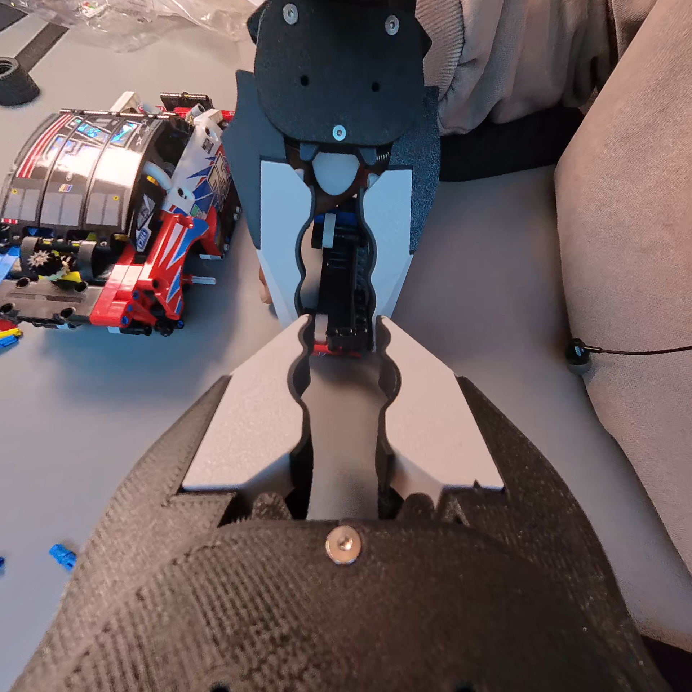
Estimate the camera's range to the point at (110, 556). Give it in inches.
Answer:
It's roughly 2 inches from the lens.
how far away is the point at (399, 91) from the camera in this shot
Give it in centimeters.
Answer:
It's roughly 13 centimeters from the lens.
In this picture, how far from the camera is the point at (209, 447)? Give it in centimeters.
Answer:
Its depth is about 7 centimeters.
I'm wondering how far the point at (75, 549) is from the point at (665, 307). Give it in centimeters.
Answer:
Close to 33 centimeters.
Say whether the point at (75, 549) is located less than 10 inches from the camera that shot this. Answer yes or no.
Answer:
yes
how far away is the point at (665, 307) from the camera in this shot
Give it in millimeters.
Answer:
It's roughly 147 millimeters from the lens.
